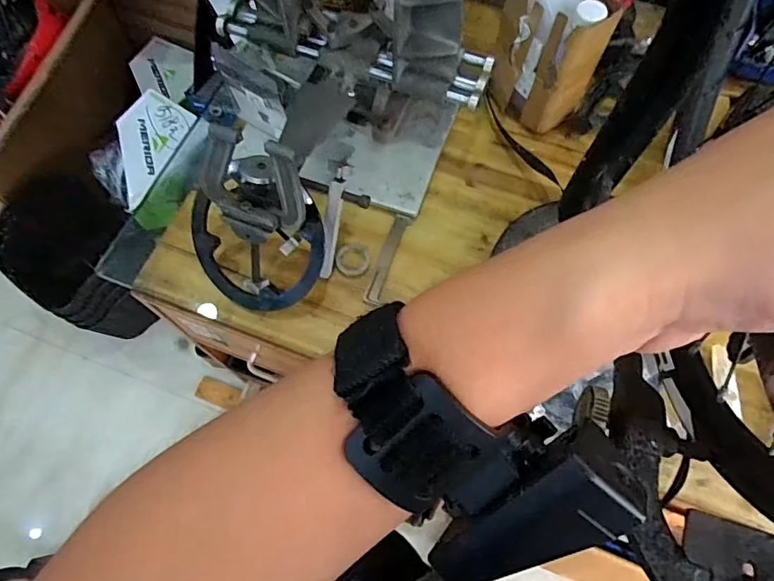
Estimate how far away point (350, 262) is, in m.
0.65
